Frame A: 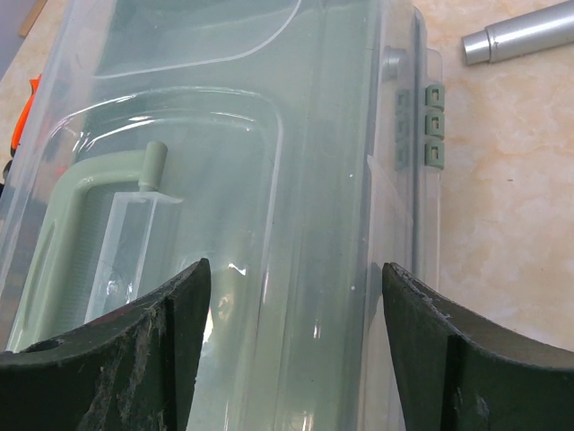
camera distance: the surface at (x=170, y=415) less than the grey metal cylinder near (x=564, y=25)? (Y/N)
Y

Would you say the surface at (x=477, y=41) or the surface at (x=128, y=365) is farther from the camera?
The surface at (x=477, y=41) sits farther back.

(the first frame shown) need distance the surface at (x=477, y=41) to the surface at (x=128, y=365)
Straight line: 37.3 cm.

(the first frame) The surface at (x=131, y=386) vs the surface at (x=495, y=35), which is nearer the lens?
The closer one is the surface at (x=131, y=386).

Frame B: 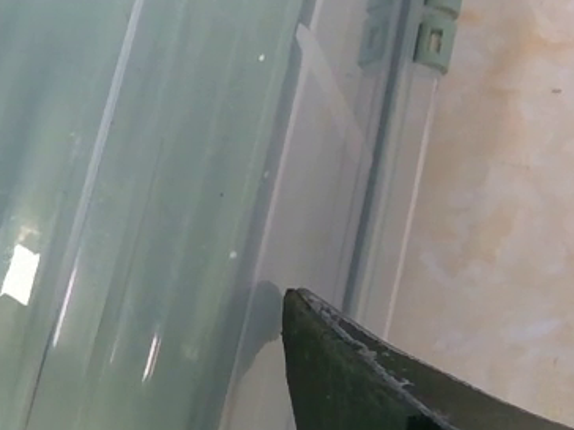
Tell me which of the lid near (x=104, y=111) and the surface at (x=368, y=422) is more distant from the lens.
the lid near (x=104, y=111)

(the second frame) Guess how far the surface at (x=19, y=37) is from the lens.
Close to 14.9 cm.

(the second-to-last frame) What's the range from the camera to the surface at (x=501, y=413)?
Maybe 6.0 cm.

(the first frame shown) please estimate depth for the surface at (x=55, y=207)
Depth: 19.1 cm.

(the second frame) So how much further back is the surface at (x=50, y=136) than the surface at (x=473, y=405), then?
Roughly 5.0 cm.

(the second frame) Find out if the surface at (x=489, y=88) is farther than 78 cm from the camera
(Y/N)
N

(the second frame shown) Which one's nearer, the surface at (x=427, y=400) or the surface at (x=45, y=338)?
The surface at (x=427, y=400) is closest.

